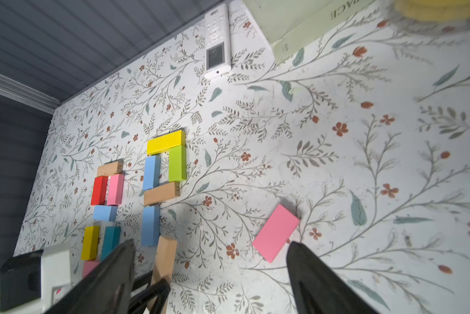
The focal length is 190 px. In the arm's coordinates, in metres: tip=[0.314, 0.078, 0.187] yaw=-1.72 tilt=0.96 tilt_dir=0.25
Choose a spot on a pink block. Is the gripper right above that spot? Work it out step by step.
Pink block: pixel (282, 223)
Spot straight below the gripper: (280, 240)
Offset right in the picture ≈ 0.005 m
Offset up in the picture ≈ 0.018 m
Picture right, in the arm's axes = (cos(yaw), sin(yaw)) = (cos(-1.72), sin(-1.72)) = (-0.149, -0.989)
Picture up, in the arm's axes = (-sin(yaw), cos(yaw)) = (0.989, -0.149)
Move = offset right · picture right + offset up · picture up = 0.005 · (-0.149, -0.989) + 0.018 · (0.989, -0.149) = (0.017, -0.008) m
Target = tip + move = (0.314, 0.078) + (0.017, -0.008) = (0.331, 0.070) m
Distance to move = √(0.017² + (-0.008)²) = 0.019 m
Lined up (within 0.02 m)? 0.019 < 0.02, so yes
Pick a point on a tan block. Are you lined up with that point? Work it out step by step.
Tan block: pixel (162, 193)
Spot straight below the gripper: (280, 240)
Offset right in the picture ≈ -0.196 m
Offset up in the picture ≈ 0.065 m
Picture right, in the arm's axes = (cos(yaw), sin(yaw)) = (cos(-1.72), sin(-1.72)) = (-0.149, -0.989)
Picture up, in the arm's axes = (-sin(yaw), cos(yaw)) = (0.989, -0.149)
Move = offset right · picture right + offset up · picture up = -0.196 · (-0.149, -0.989) + 0.065 · (0.989, -0.149) = (0.093, 0.184) m
Target = tip + move = (0.314, 0.078) + (0.093, 0.184) = (0.407, 0.262) m
Distance to move = √(0.093² + 0.184²) = 0.206 m
Lined up (within 0.02 m)? 0.206 ≥ 0.02, so no
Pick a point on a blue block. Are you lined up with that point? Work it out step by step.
Blue block: pixel (151, 212)
Spot straight below the gripper: (280, 240)
Offset right in the picture ≈ -0.219 m
Offset up in the picture ≈ 0.036 m
Picture right, in the arm's axes = (cos(yaw), sin(yaw)) = (cos(-1.72), sin(-1.72)) = (-0.149, -0.989)
Picture up, in the arm's axes = (-sin(yaw), cos(yaw)) = (0.989, -0.149)
Move = offset right · picture right + offset up · picture up = -0.219 · (-0.149, -0.989) + 0.036 · (0.989, -0.149) = (0.068, 0.211) m
Target = tip + move = (0.314, 0.078) + (0.068, 0.211) = (0.382, 0.289) m
Distance to move = √(0.068² + 0.211²) = 0.222 m
Lined up (within 0.02 m)? 0.222 ≥ 0.02, so no
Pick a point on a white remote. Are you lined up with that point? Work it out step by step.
White remote: pixel (216, 18)
Spot straight below the gripper: (280, 240)
Offset right in the picture ≈ -0.077 m
Offset up in the picture ≈ 0.389 m
Picture right, in the arm's axes = (cos(yaw), sin(yaw)) = (cos(-1.72), sin(-1.72)) = (-0.149, -0.989)
Picture up, in the arm's axes = (-sin(yaw), cos(yaw)) = (0.989, -0.149)
Move = offset right · picture right + offset up · picture up = -0.077 · (-0.149, -0.989) + 0.389 · (0.989, -0.149) = (0.396, 0.018) m
Target = tip + move = (0.314, 0.078) + (0.396, 0.018) = (0.710, 0.096) m
Distance to move = √(0.396² + 0.018²) = 0.396 m
Lined up (within 0.02 m)? 0.396 ≥ 0.02, so no
